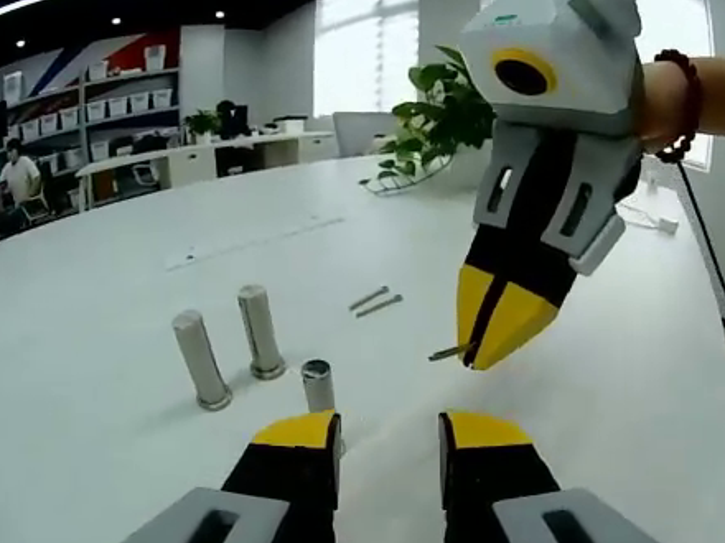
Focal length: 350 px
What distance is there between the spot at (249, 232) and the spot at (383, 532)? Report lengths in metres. Straight line: 0.462m.
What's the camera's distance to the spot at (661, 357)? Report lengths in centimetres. Its depth is about 22.0cm.
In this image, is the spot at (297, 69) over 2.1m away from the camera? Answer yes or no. yes
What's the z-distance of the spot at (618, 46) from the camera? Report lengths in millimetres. Around 86mm.
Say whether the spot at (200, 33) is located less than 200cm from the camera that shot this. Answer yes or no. no
